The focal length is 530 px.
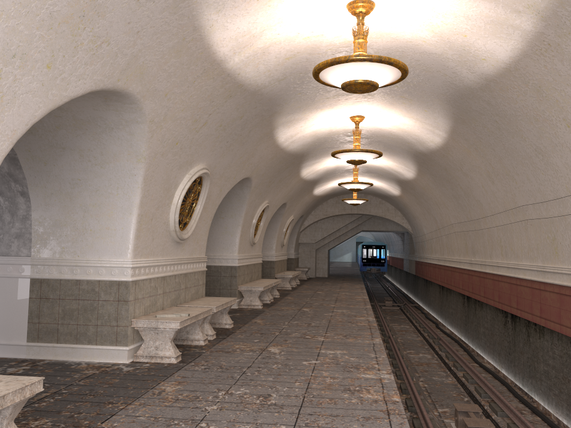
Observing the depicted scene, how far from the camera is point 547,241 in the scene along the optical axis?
789 cm

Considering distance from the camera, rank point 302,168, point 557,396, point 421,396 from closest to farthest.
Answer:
point 557,396 < point 421,396 < point 302,168

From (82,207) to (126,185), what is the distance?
2.15 ft

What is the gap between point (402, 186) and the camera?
17.8 m

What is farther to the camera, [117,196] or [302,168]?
[302,168]

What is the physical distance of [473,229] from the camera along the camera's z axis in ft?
40.8

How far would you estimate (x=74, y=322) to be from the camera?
6508 mm

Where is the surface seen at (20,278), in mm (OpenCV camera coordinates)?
(-3271, 801, 6635)

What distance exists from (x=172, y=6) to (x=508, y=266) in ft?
25.8

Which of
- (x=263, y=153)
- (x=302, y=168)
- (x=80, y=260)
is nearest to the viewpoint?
(x=80, y=260)

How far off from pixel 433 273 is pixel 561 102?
562 inches

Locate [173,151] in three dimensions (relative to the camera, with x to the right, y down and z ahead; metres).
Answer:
(-1.43, -0.80, 6.82)

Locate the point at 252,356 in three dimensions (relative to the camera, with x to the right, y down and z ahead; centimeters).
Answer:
(-43, 184, 692)

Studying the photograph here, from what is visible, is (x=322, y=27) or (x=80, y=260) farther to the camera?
(x=80, y=260)

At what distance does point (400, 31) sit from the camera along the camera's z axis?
6.24 meters

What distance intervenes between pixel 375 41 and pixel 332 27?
71cm

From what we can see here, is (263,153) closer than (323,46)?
No

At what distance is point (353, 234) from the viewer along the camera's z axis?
2700 centimetres

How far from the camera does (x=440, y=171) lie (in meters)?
12.4

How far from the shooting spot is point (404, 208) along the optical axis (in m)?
22.2

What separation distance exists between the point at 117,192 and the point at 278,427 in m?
3.55

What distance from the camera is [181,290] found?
838cm

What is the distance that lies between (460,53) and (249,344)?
15.9 feet
